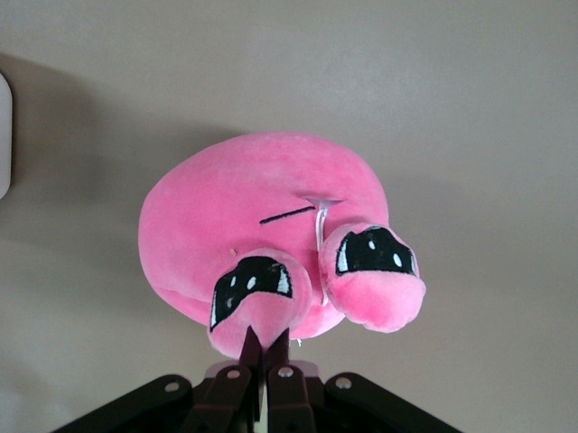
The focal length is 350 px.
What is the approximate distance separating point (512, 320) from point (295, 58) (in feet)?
1.759

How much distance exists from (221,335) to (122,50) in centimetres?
43.3

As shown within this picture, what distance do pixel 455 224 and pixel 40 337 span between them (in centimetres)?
69.1

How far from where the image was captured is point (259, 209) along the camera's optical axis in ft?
0.671

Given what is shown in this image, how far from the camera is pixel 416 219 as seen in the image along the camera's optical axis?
0.518 m

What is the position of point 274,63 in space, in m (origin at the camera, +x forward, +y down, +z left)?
(0.450, -0.200, 0.022)

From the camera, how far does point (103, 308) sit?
0.557 metres

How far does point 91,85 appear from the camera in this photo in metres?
0.455

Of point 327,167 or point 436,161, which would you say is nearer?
point 327,167

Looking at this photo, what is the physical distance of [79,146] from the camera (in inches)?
18.87

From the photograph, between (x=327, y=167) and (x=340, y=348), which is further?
(x=340, y=348)

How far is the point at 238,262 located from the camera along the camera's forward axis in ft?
0.569

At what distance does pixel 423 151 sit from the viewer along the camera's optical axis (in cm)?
48.7

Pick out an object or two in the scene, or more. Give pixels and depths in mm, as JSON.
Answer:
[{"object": "toy", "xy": [244, 216], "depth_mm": 204}]

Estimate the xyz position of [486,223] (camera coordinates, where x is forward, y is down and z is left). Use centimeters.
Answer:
(52.1, 0.8, -29.3)

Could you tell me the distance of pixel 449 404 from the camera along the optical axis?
0.627 meters

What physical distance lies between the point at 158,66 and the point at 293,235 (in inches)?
14.67

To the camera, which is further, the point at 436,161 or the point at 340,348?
the point at 340,348
